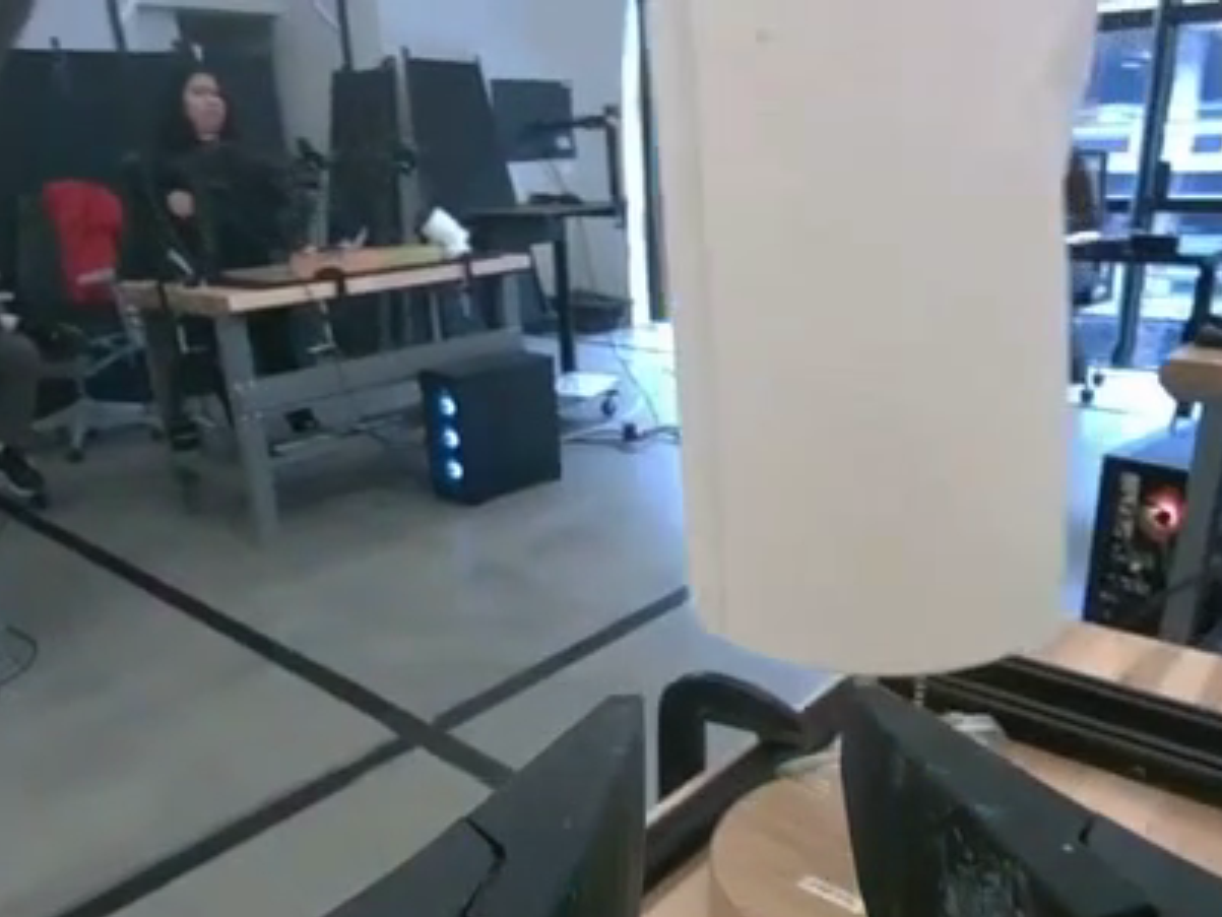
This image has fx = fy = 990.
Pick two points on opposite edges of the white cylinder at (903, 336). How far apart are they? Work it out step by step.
Actual size ≈ 13.4 cm
Endpoints: (678, 336), (1065, 336)
Size in the image = 1065 - 678 = 387 px
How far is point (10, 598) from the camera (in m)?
3.057
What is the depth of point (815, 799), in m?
0.510
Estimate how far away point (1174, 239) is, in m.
3.425
